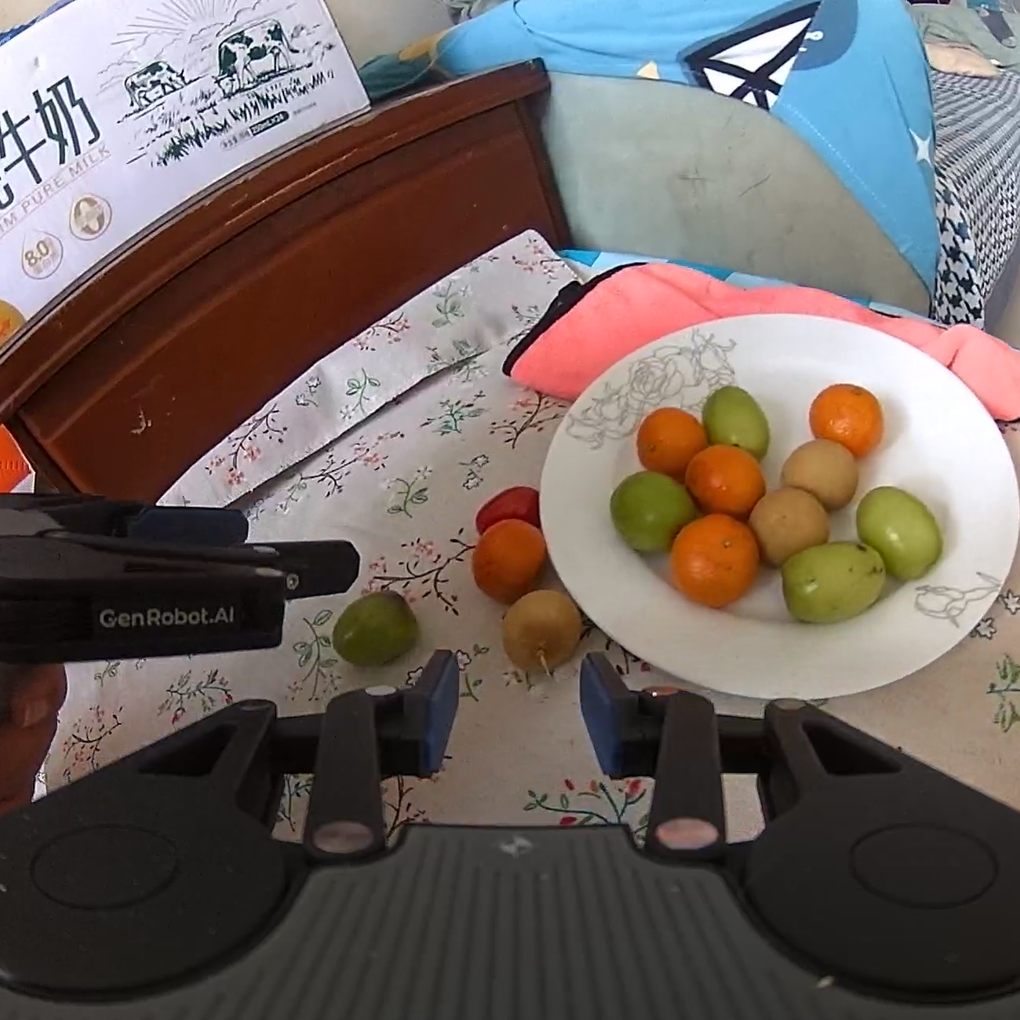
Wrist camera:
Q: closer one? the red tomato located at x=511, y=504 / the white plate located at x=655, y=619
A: The white plate.
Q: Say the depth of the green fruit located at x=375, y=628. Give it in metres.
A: 0.221 metres.
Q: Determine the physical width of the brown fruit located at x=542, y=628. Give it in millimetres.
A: The brown fruit located at x=542, y=628: about 29 millimetres.
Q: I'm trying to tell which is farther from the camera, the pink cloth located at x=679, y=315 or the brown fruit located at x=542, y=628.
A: The pink cloth is further.
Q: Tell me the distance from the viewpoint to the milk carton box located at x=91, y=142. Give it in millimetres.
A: That's 242 millimetres.
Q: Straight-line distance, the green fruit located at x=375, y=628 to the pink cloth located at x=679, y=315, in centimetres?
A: Straight line: 22.7 centimetres.
